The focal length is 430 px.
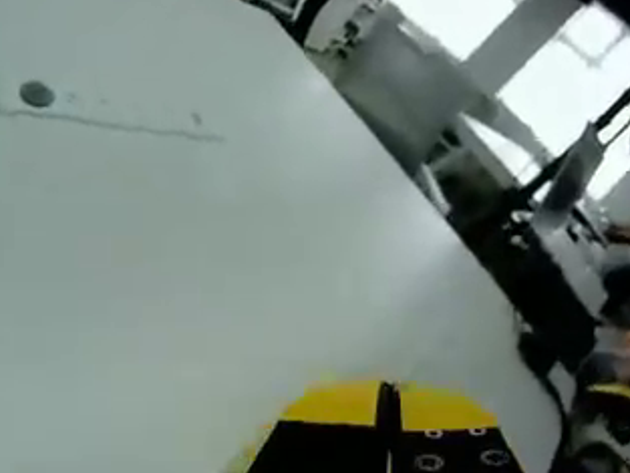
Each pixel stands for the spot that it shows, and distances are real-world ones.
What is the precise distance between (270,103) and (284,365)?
1.501ft

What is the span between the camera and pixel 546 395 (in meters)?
0.555

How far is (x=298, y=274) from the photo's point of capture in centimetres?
43.4

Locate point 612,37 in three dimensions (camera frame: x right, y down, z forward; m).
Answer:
(3.128, -2.083, 3.348)

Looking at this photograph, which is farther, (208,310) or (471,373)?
(471,373)

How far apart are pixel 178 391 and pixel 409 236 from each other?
0.468 meters

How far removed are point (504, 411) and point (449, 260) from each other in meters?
0.290

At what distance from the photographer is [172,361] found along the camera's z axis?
0.282 meters

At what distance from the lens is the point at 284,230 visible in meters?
0.470

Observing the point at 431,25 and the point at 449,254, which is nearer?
the point at 449,254

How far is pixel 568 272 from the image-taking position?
748 millimetres

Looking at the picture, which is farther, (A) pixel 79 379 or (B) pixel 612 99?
(B) pixel 612 99

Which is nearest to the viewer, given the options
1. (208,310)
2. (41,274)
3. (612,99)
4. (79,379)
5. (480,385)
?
(79,379)

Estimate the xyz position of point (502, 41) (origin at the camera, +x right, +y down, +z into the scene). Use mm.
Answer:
(2072, -2191, 4103)

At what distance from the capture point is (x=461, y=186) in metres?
2.160

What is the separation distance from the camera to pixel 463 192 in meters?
2.163

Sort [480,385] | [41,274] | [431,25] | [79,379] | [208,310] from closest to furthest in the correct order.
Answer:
[79,379] < [41,274] < [208,310] < [480,385] < [431,25]

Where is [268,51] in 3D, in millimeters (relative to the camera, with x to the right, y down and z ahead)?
(-108, -384, 838)

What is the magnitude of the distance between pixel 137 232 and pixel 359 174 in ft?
1.437

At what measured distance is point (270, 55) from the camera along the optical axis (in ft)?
2.723

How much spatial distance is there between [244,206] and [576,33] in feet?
15.609

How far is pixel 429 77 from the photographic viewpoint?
1.438 metres

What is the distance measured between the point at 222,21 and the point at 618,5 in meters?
4.520
